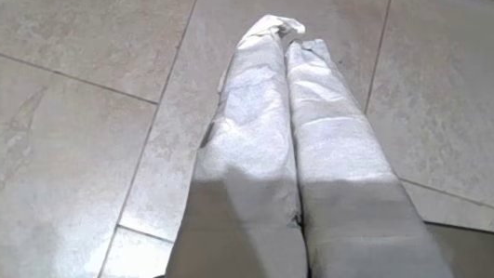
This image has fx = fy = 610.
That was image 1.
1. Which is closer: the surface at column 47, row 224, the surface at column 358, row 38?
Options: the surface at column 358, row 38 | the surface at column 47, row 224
the surface at column 47, row 224
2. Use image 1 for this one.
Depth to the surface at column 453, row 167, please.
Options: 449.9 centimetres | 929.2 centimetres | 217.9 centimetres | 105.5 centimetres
105.5 centimetres
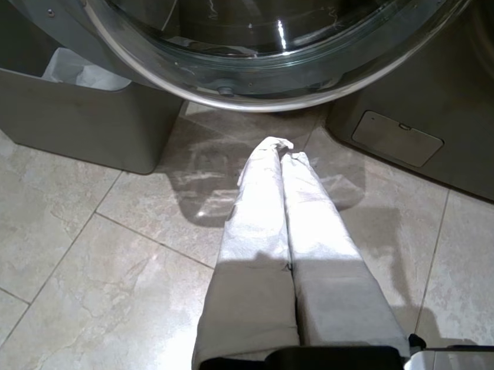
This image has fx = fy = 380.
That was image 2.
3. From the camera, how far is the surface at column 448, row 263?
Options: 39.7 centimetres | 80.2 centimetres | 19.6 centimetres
80.2 centimetres
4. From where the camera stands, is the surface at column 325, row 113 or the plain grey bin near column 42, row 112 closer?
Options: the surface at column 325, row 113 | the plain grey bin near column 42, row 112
the plain grey bin near column 42, row 112
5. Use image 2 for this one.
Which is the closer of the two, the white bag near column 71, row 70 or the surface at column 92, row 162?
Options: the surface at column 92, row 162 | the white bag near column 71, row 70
the white bag near column 71, row 70
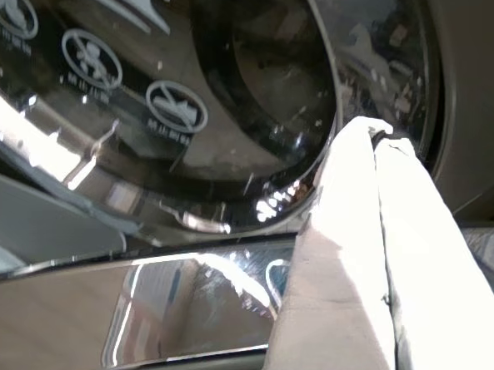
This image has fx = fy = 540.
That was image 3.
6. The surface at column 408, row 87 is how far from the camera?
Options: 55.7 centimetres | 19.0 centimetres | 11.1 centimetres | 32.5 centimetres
32.5 centimetres
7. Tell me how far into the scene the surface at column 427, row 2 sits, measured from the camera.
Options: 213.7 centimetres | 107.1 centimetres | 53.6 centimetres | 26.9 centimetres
26.9 centimetres
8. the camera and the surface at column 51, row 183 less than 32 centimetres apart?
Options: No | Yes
No
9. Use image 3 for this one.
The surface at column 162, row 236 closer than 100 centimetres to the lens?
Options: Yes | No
Yes
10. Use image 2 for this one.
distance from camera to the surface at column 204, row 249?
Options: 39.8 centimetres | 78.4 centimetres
78.4 centimetres
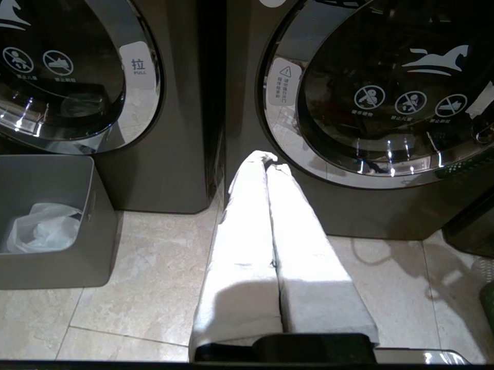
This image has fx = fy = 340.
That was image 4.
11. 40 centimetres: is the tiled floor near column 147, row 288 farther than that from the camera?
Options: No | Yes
Yes
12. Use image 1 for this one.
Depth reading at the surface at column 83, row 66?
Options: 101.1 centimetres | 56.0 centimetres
101.1 centimetres
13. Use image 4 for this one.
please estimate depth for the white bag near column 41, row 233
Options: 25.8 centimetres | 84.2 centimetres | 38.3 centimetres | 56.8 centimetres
84.2 centimetres
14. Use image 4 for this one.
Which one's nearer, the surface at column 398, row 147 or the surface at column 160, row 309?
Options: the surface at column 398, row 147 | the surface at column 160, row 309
the surface at column 398, row 147
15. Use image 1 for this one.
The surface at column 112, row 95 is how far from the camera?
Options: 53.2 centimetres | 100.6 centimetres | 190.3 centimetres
100.6 centimetres
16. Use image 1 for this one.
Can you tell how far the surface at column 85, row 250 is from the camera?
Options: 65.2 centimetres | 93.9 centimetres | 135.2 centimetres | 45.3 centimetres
93.9 centimetres
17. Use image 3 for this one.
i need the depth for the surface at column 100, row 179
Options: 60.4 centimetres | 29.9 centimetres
60.4 centimetres
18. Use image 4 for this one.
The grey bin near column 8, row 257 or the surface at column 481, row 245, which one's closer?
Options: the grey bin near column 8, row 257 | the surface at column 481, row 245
the grey bin near column 8, row 257
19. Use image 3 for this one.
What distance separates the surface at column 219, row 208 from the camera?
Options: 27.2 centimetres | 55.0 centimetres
55.0 centimetres
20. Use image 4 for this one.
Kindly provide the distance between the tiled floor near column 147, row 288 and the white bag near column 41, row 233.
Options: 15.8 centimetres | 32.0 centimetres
32.0 centimetres
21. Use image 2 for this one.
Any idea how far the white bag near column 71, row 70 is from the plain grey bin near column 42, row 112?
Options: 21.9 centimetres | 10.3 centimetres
10.3 centimetres
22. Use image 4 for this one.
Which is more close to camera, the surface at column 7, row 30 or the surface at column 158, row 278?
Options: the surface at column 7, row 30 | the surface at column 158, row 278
the surface at column 7, row 30
